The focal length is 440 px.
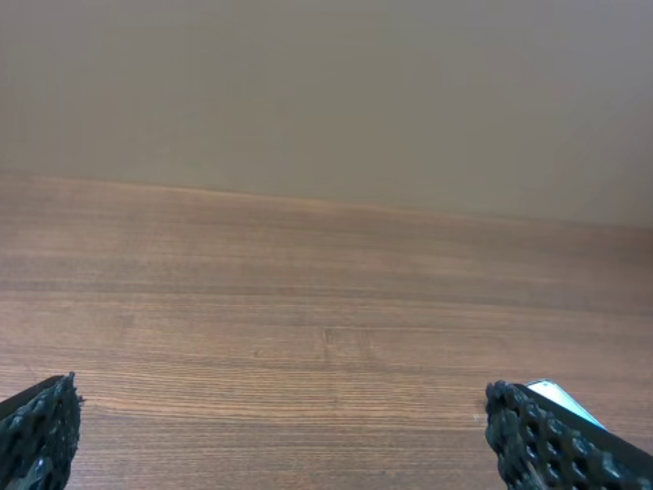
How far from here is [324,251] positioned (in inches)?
19.94

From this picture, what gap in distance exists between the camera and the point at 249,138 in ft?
1.89

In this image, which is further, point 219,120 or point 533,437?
point 219,120

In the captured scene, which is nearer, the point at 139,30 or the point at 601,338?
the point at 601,338

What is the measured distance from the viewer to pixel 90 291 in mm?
374

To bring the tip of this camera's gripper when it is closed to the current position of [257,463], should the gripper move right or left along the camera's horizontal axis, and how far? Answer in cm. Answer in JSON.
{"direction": "left", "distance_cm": 3.4}

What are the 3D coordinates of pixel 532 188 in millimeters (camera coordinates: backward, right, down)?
(-673, 302, -83)

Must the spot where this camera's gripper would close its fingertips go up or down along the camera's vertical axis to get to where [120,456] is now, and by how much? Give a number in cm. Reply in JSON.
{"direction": "down", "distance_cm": 9.1}

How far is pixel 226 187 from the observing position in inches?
23.87

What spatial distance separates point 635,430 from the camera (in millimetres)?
346

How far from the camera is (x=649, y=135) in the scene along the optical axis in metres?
0.66

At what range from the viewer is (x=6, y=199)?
488mm

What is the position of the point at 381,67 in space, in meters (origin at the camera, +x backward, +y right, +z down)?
(-0.556, 0.067, -0.221)

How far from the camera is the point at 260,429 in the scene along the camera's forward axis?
28.5 cm

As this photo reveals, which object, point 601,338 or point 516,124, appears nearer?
point 601,338

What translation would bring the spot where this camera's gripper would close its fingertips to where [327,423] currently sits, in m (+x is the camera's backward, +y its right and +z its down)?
(-0.205, 0.008, 0.087)

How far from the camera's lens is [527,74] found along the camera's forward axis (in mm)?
586

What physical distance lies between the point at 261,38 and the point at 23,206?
0.34 m

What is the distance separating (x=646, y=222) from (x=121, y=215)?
782mm

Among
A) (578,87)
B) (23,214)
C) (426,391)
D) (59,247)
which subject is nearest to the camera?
(426,391)

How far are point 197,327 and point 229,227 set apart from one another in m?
0.18

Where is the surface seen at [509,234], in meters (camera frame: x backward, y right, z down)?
(-0.629, 0.251, -0.014)

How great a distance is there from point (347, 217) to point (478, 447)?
0.35 m

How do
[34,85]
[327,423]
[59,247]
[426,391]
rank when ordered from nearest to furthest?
[327,423] < [426,391] < [59,247] < [34,85]

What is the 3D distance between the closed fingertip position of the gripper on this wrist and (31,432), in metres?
0.05

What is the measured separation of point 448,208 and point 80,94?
0.52 meters

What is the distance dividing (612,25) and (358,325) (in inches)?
19.86
